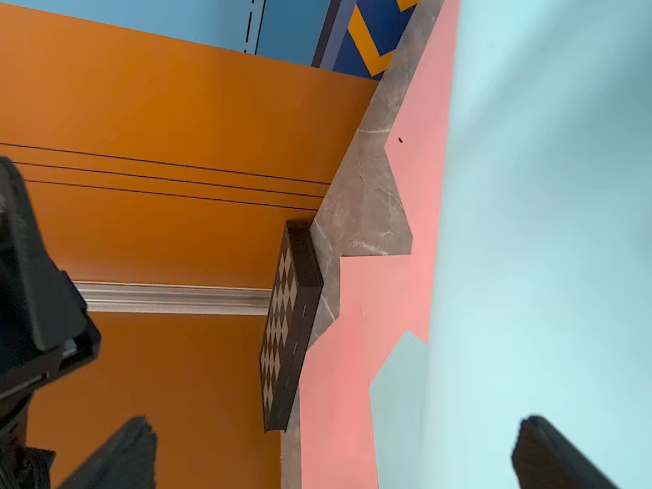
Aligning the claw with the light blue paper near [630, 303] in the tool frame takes 127 mm right and 32 mm down.
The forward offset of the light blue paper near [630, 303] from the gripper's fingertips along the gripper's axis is 83 mm.
